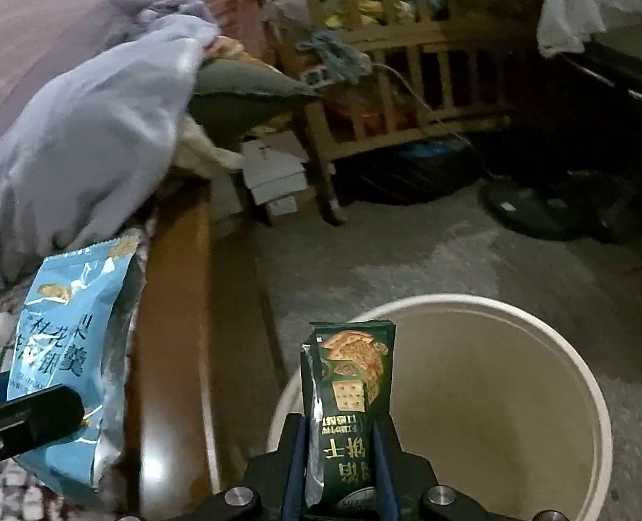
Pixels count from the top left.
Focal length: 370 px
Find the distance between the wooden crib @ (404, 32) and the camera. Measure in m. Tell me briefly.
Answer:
Estimated at 0.782 m.
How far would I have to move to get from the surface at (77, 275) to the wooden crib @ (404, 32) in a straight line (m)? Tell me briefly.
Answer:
~0.921 m
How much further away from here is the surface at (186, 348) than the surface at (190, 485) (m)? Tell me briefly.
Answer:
The surface at (186, 348) is 0.080 m farther back.
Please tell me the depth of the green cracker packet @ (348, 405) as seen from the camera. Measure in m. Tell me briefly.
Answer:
Roughly 0.110 m.
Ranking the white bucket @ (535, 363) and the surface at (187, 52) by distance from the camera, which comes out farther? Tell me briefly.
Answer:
The surface at (187, 52), it's more distant.
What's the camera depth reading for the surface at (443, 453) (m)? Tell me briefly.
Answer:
Close to 0.407 m.
